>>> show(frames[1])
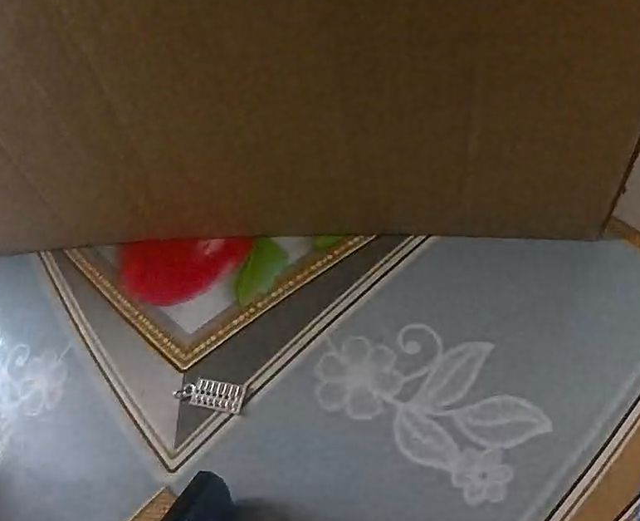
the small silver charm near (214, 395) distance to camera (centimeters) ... 13.0
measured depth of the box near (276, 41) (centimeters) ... 9.0
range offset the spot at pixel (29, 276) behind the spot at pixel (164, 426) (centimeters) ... 4.6
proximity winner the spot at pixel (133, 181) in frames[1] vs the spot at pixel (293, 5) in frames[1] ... spot at pixel (293, 5) in frames[1]
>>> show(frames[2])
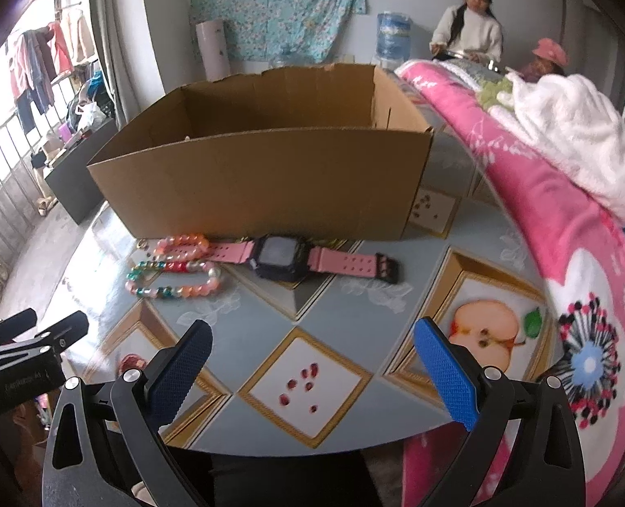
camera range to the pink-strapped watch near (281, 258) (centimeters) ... 17.6
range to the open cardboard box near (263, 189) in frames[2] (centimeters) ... 15.7
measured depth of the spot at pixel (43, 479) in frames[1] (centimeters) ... 12.6
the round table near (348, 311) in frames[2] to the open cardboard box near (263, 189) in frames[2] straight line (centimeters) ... 9.5
